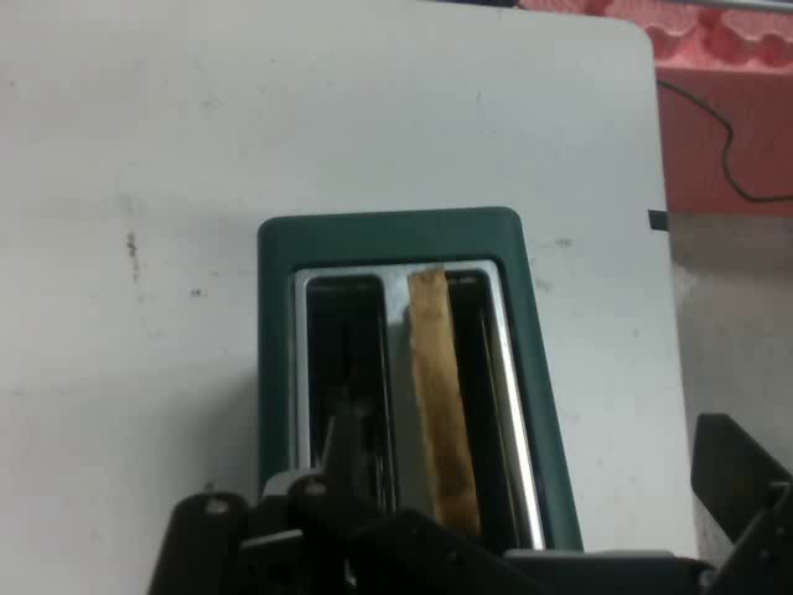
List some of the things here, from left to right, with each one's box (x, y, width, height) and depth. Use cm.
- green toaster: [258, 207, 323, 346], 37.0 cm
- bread slice: [409, 268, 71, 269], 26.1 cm
- pink foam: [519, 0, 274, 216], 100.7 cm
- black cable: [657, 79, 136, 124], 108.4 cm

